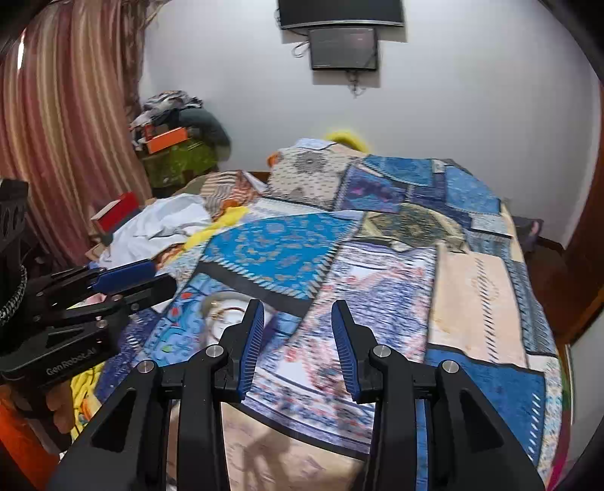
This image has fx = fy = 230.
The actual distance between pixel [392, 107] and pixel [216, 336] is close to 1466 millimeters.
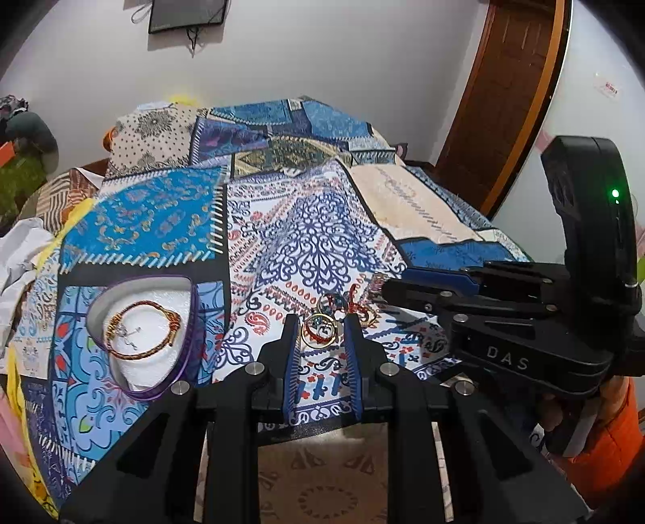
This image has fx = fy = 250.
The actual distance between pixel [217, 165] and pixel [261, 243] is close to 259 millimeters.
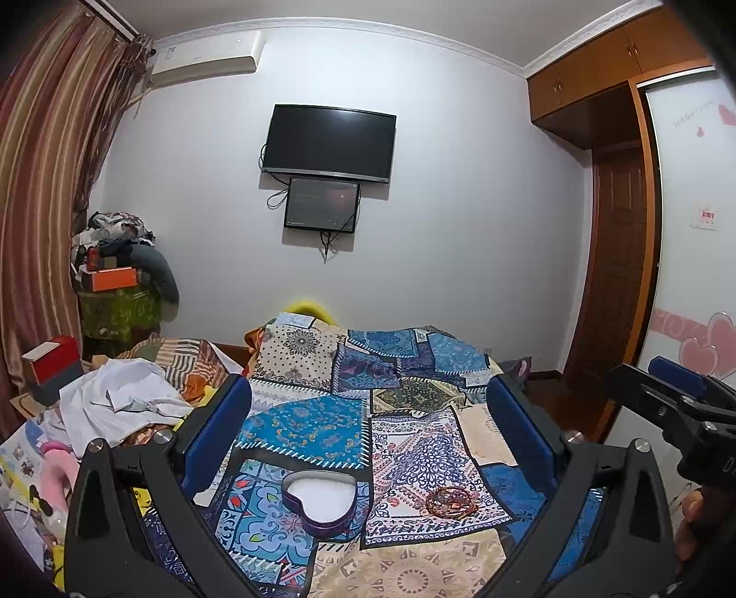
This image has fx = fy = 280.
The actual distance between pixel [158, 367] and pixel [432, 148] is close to 1844 millimeters.
